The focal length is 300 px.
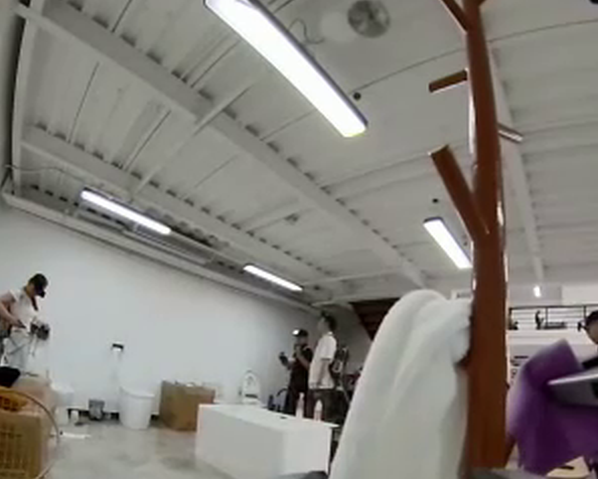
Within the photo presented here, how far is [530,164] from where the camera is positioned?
209.3 cm

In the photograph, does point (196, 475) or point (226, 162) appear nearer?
point (196, 475)

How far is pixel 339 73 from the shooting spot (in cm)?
202.7

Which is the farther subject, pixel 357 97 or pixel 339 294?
pixel 339 294

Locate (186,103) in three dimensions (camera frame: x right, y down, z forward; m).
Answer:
(-0.861, -1.017, 2.376)

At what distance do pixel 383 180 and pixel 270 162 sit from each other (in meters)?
1.032

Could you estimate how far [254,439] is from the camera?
2299 millimetres

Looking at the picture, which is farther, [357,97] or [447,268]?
[447,268]

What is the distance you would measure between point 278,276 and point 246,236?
0.812m

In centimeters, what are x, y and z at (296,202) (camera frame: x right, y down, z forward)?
(-2.7, -41.8, 359.7)

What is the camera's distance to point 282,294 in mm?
5433

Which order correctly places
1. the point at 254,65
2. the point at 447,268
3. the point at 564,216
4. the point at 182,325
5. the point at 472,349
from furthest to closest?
the point at 182,325 > the point at 447,268 > the point at 564,216 > the point at 254,65 > the point at 472,349

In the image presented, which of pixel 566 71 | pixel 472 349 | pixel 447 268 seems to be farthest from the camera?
pixel 447 268

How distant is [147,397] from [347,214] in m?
3.580

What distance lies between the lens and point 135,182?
3.694m

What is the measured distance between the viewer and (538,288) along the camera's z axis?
10.622 ft

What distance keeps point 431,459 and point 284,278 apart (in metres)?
4.814

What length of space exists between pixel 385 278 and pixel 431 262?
761 mm

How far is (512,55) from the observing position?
1473 millimetres

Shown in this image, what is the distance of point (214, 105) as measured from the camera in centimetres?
250.9

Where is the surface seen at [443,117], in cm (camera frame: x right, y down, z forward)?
(97.5, -93.6, 205.9)

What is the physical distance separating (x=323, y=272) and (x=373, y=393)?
4.816m

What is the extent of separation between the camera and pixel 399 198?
3053 mm
